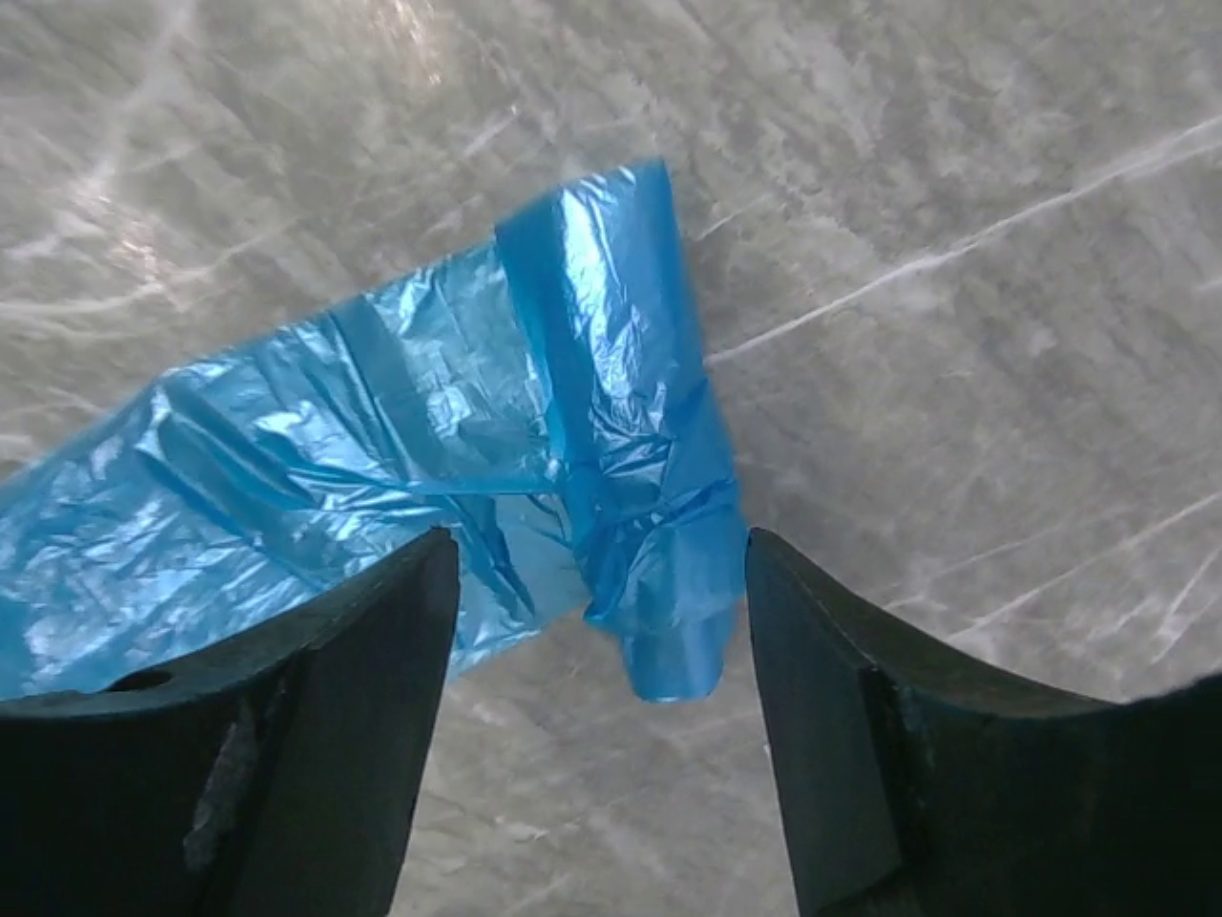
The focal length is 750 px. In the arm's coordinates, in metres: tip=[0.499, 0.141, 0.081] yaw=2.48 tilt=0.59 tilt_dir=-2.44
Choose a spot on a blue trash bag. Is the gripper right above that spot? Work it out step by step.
Blue trash bag: pixel (510, 396)
Spot straight below the gripper: (588, 504)
Error right in the image ≈ -0.017 m
Error up in the image ≈ 0.018 m
Image right, in the arm's axes = (cos(yaw), sin(yaw)) = (cos(2.48), sin(2.48)) = (-0.789, 0.614)
Image up, in the arm's axes = (-sin(yaw), cos(yaw)) = (-0.614, -0.789)
Move = error right × image right + error up × image up = -0.017 × (-0.789, 0.614) + 0.018 × (-0.614, -0.789) = (0.002, -0.025) m
Target = tip + move = (0.499, 0.141) + (0.002, -0.025) = (0.501, 0.116) m
Distance to move = √(0.002² + (-0.025)²) = 0.025 m
Lined up (within 0.02 m)? 0.025 ≥ 0.02, so no
